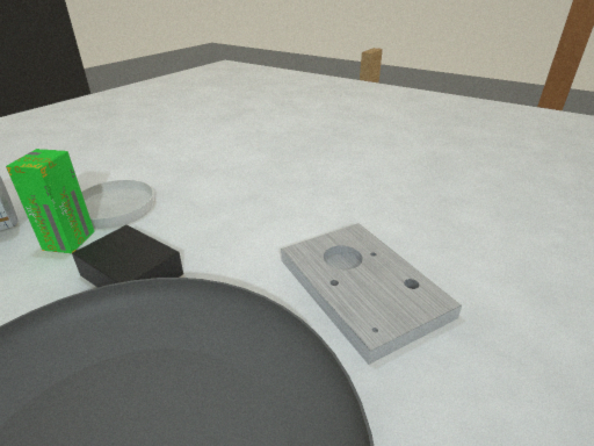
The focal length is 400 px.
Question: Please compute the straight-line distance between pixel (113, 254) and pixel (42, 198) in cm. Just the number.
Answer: 8.7

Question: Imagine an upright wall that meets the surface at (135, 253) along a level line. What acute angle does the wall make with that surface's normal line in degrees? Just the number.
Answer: 0

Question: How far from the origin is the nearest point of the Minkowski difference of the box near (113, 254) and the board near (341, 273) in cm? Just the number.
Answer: 9.2

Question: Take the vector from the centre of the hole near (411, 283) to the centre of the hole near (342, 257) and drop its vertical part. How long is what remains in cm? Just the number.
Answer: 6.6

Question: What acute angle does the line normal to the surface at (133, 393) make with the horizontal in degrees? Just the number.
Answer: 90

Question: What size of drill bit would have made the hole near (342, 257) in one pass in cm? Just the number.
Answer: 3.6

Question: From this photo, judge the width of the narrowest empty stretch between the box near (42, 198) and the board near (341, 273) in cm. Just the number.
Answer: 20.6

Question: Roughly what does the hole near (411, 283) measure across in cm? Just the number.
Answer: 1.3

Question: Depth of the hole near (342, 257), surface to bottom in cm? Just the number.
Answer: 0.9

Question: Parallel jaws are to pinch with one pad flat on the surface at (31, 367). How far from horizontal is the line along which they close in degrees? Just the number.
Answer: 64

